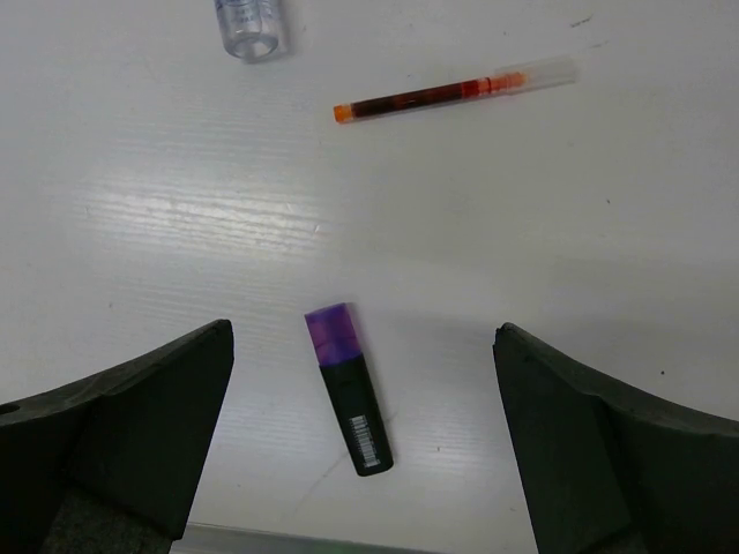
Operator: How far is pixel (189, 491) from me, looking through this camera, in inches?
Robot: 4.6
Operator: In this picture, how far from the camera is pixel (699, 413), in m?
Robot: 0.077
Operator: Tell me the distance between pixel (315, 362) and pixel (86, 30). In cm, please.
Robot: 25.1
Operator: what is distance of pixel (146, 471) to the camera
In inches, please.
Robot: 3.7
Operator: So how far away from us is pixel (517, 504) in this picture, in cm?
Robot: 27.8
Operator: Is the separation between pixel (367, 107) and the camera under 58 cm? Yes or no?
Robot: yes
